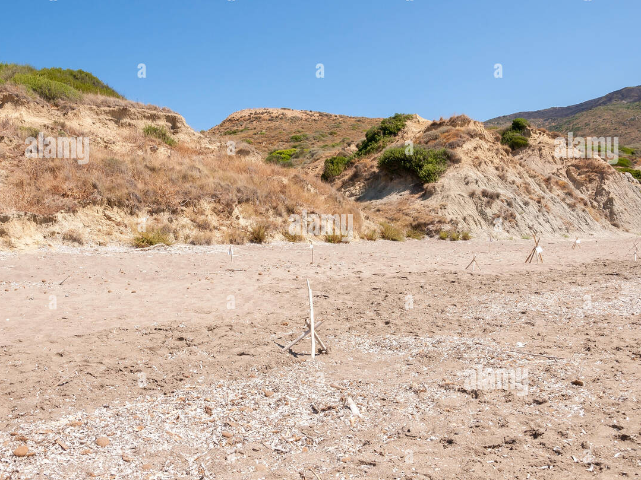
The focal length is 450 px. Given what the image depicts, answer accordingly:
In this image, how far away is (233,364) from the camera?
520 centimetres

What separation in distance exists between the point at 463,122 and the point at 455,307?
69.6 ft

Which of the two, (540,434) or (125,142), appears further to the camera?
(125,142)

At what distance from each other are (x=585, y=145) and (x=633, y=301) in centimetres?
2768

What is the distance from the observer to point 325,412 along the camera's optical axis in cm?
411

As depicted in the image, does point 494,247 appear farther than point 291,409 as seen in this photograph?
Yes

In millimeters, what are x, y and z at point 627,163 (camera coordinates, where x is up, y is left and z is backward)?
(6734, -27014, -39771)

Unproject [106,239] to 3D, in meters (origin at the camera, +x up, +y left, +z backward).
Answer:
(0.01, 5.81, -12.17)

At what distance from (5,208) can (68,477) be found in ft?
35.6

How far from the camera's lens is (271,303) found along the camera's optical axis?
25.0ft

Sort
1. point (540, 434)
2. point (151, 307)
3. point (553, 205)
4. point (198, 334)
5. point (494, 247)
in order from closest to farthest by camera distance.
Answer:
point (540, 434), point (198, 334), point (151, 307), point (494, 247), point (553, 205)

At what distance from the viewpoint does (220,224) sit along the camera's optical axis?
568 inches

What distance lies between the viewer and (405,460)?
10.6ft

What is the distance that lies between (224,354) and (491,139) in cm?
2487

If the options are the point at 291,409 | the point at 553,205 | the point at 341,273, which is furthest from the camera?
the point at 553,205

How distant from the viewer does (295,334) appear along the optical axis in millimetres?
6170

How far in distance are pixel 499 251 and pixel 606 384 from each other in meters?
11.6

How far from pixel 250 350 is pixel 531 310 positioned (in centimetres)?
470

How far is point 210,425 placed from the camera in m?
3.88

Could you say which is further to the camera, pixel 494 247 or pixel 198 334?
pixel 494 247

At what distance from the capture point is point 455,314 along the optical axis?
7.20m

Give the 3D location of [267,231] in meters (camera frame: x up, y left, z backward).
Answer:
(0.29, 1.76, -14.83)

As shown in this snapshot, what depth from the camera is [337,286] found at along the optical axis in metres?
8.77
